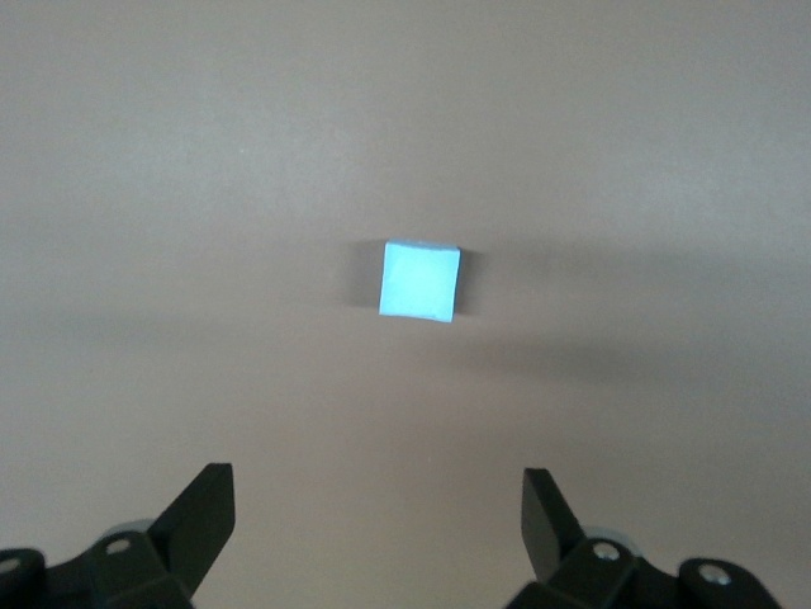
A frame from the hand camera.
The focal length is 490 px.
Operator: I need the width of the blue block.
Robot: The blue block has a width of 59 mm.
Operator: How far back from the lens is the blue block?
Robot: The photo places the blue block at a depth of 398 mm.
